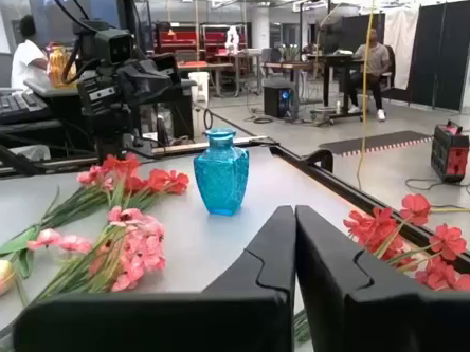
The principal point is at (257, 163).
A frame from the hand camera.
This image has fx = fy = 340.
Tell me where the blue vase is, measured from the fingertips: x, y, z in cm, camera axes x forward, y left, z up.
(40.0, 7.2, 1.6)
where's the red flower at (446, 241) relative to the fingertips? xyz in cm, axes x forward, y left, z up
(23.4, -17.4, -5.9)
